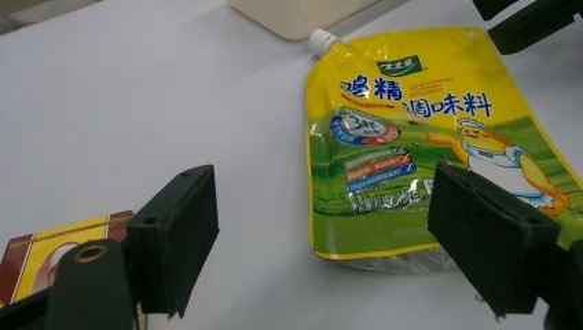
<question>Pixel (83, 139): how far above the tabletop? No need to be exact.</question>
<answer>approximately 0 centimeters</answer>
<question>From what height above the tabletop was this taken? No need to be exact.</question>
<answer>approximately 15 centimeters</answer>
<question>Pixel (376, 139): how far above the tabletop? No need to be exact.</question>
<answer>approximately 3 centimeters</answer>
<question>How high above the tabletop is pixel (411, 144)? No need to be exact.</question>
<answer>approximately 3 centimeters</answer>
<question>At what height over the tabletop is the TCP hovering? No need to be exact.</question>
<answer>approximately 6 centimeters</answer>
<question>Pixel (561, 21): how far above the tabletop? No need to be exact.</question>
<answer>approximately 5 centimeters</answer>
